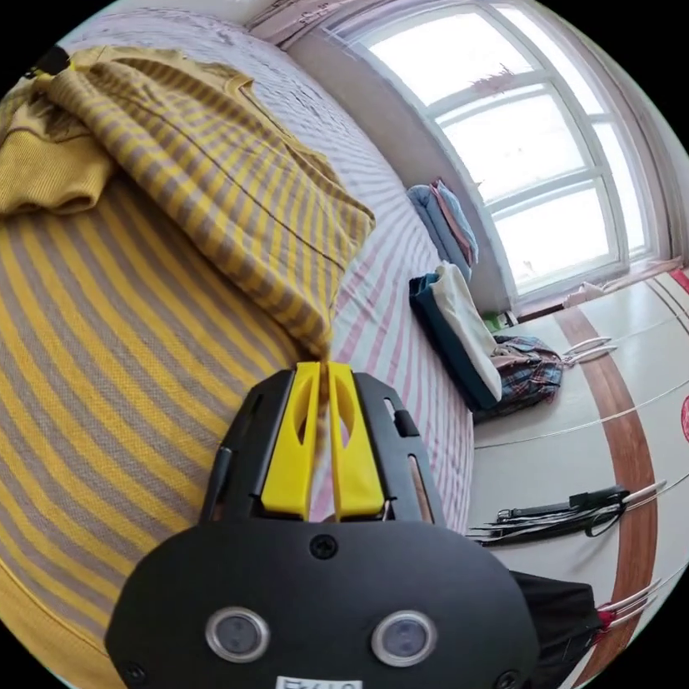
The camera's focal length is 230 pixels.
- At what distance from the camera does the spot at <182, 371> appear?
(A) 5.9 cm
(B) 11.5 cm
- (B)
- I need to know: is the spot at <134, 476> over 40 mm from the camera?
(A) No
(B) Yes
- (B)
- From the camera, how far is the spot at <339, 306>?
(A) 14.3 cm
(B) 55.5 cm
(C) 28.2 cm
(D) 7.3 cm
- (C)
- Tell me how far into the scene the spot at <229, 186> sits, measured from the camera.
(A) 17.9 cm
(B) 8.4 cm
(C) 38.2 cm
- (A)
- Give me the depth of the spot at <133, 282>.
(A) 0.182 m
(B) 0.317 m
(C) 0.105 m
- (C)
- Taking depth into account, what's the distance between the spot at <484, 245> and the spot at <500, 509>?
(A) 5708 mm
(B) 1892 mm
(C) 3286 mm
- (B)
